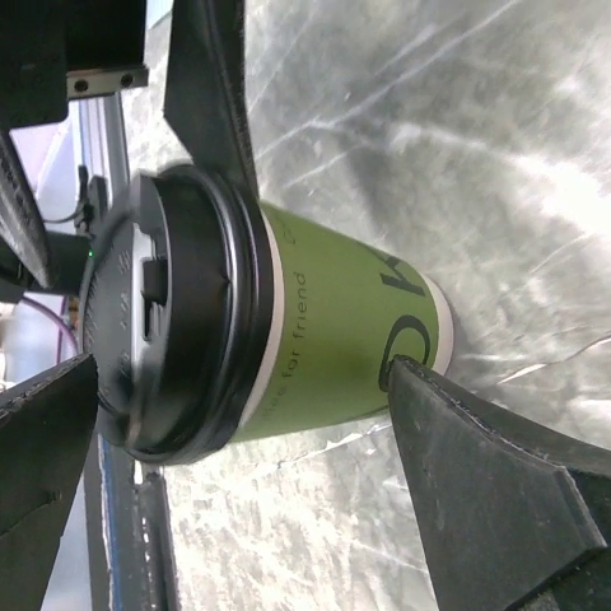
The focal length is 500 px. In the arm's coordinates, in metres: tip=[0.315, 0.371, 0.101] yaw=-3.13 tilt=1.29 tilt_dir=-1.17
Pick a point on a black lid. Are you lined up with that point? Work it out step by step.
Black lid: at (177, 289)
Spot straight below the gripper: (421, 378)
Offset right in the image ≈ 0.023 m, ignoring height (the point only appears left of the landing spot because of the viewpoint)
Offset up in the image ≈ 0.013 m
Image right, in the arm's axes = (cos(yaw), sin(yaw)) = (cos(-3.13), sin(-3.13)) = (-1.000, -0.012)
Image up, in the arm's axes = (-sin(yaw), cos(yaw)) = (0.012, -1.000)
Move = offset right × image right + offset up × image up = 0.023 × (-1.000, -0.012) + 0.013 × (0.012, -1.000) = (-0.023, -0.013) m
Goal = tip + move = (0.315, 0.371) + (-0.023, -0.013) = (0.292, 0.358) m
Length of the move = √((-0.023)² + (-0.013)²) = 0.026 m
Lined up (within 0.02 m)? 0.026 ≥ 0.02, so no
